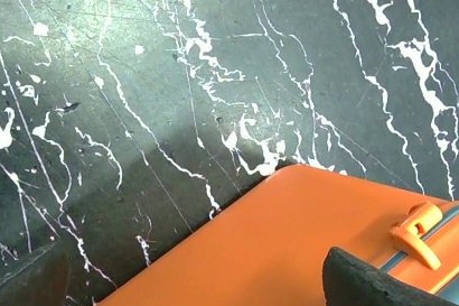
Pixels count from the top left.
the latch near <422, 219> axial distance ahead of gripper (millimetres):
11
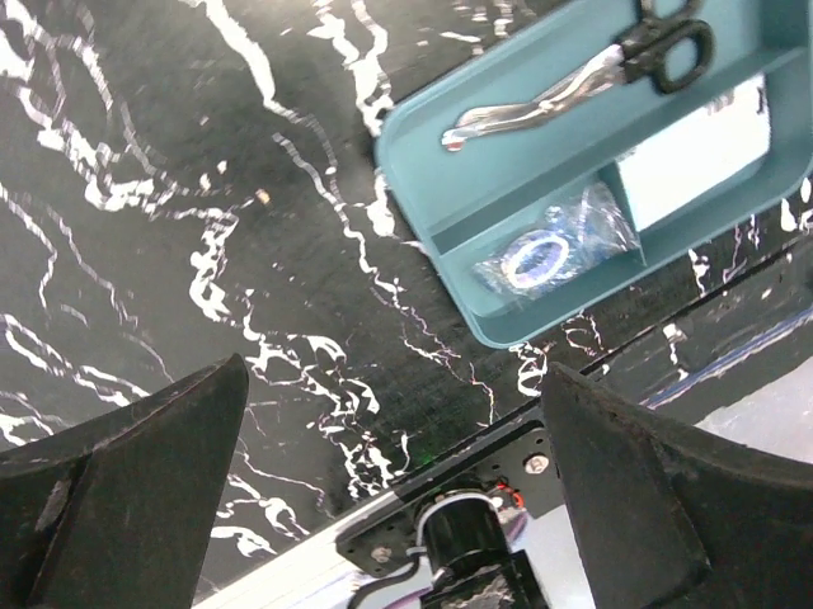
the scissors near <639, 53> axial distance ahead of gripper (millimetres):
178
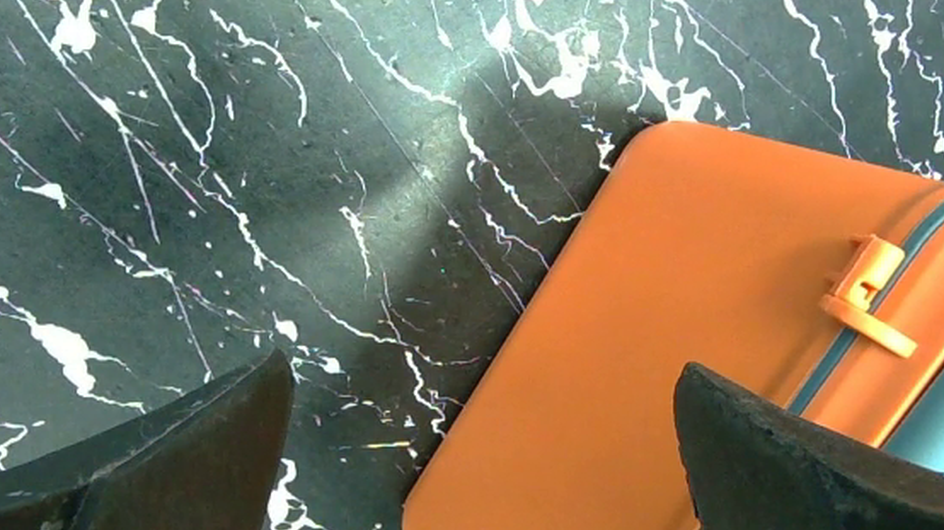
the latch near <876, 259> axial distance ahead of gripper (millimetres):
14
